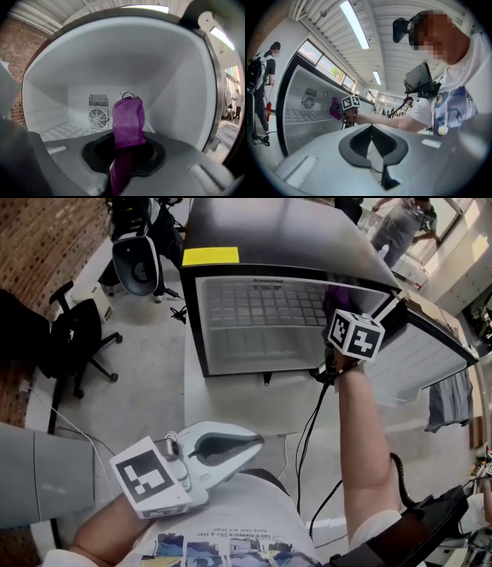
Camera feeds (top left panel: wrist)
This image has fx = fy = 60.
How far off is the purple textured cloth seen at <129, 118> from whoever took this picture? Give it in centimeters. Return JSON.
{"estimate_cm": 8.7}

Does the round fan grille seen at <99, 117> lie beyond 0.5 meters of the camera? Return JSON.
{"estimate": false}

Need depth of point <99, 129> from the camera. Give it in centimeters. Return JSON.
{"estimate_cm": 24.6}

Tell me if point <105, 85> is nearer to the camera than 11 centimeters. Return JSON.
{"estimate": false}

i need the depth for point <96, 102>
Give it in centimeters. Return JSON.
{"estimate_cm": 23.8}

